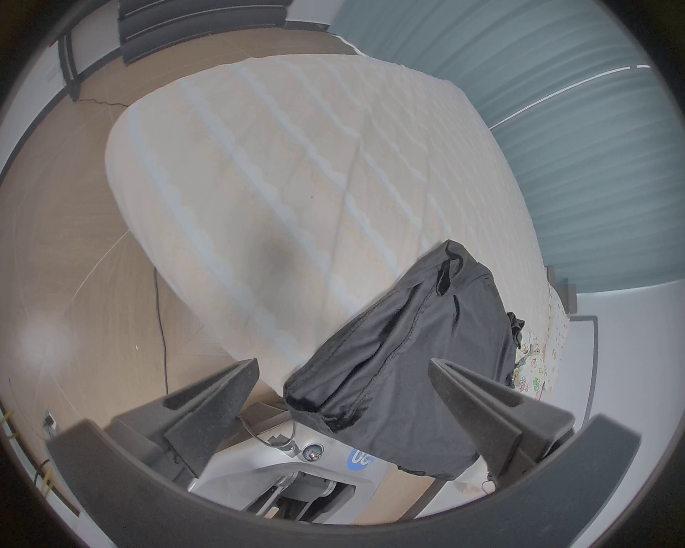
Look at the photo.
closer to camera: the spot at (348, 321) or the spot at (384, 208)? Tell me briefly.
The spot at (348, 321).
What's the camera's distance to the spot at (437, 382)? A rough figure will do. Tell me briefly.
About 3 inches.
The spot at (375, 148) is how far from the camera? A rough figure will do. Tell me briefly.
Its depth is about 9 inches.
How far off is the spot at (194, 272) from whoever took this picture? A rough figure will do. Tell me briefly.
That's 5 inches.
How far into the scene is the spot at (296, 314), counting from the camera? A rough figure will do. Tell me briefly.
Roughly 6 inches.
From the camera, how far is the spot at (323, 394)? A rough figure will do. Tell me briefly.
It's about 7 inches away.
